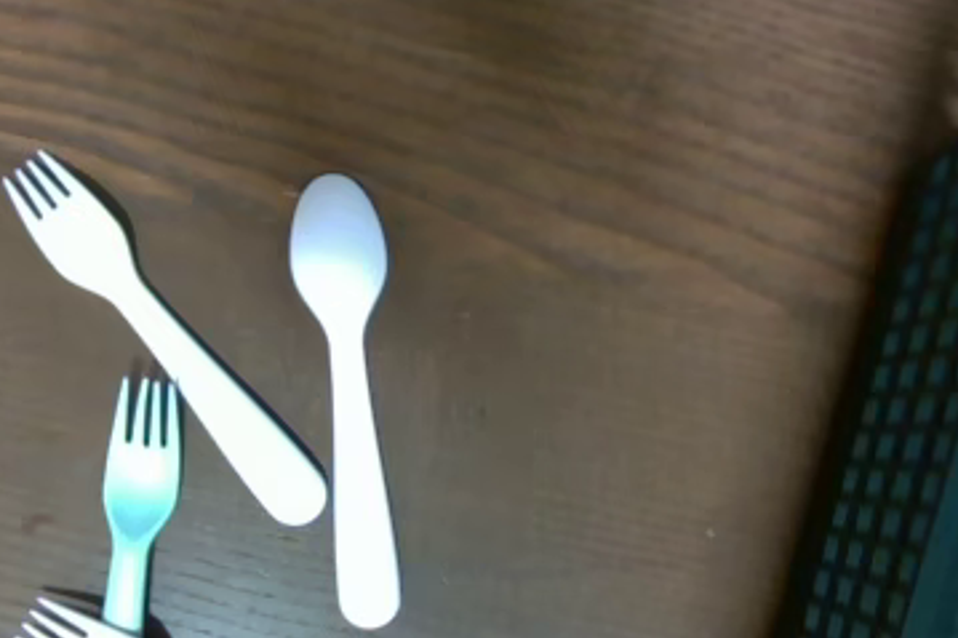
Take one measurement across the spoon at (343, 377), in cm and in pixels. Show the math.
Real size ≈ 16.0 cm
Edge pixels: (335, 174), (353, 622)
Apparent size = √((353 − 335)² + (622 − 174)²) = 448 px
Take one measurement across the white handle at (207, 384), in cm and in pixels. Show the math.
Real size ≈ 10.2 cm
Edge pixels: (134, 292), (314, 517)
Apparent size = √((314 − 134)² + (517 − 292)²) = 288 px
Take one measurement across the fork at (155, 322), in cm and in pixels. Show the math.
Real size ≈ 15.9 cm
Edge pixels: (21, 169), (318, 508)
Apparent size = √((318 − 21)² + (508 − 169)²) = 451 px
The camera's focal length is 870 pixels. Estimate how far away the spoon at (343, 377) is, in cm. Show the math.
Distance from the camera = focal length × real size / apparent size = 870 × 16.0 / 448 = 31.1 cm
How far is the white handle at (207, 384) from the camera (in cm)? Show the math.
Distance from the camera = focal length × real size / apparent size = 870 × 10.2 / 288 = 30.8 cm
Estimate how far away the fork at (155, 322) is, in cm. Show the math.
Distance from the camera = focal length × real size / apparent size = 870 × 15.9 / 451 = 30.7 cm
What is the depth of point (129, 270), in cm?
30.4
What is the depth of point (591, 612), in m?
0.318
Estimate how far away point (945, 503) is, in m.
0.236
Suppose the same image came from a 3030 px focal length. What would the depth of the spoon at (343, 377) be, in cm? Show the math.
Distance from the camera = focal length × real size / apparent size = 3030 × 16.0 / 448 = 108.2 cm
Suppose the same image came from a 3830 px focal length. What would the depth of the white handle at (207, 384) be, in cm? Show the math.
Distance from the camera = focal length × real size / apparent size = 3830 × 10.2 / 288 = 135.6 cm
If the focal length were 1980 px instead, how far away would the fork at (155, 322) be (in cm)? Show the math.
Distance from the camera = focal length × real size / apparent size = 1980 × 15.9 / 451 = 69.8 cm
